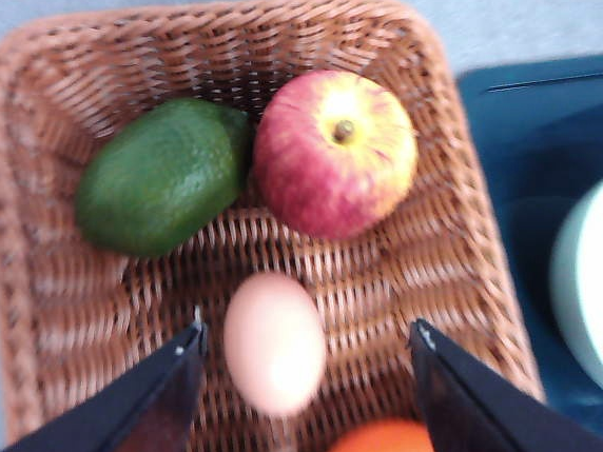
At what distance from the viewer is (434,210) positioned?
8.76 inches

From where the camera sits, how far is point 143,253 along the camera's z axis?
0.667 feet

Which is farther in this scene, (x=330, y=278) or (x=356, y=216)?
(x=330, y=278)

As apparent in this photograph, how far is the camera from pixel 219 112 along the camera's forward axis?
208 mm

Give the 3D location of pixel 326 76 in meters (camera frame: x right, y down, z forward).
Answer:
(0.010, -0.062, 0.196)

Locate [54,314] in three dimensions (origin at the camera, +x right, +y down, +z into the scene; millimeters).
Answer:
(-95, 34, 189)

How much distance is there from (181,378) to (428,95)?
0.557 ft

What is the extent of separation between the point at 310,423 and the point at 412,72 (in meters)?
0.17

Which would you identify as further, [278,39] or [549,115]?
[549,115]

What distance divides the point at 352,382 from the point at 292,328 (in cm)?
5.8

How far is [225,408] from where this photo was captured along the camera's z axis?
228 millimetres

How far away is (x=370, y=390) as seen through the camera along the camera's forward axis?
9.39 inches

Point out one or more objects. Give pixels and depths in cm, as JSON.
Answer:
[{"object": "green avocado", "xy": [160, 175], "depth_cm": 18.9}, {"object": "pale egg", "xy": [273, 341], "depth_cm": 20.1}, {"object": "orange", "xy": [377, 448], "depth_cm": 19.2}, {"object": "red-yellow apple", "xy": [333, 153], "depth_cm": 18.4}]

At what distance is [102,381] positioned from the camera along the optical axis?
0.20m

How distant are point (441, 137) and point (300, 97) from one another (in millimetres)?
69

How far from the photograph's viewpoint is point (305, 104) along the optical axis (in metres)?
0.19

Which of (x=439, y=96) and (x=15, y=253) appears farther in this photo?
(x=439, y=96)

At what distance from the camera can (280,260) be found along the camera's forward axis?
0.25 metres
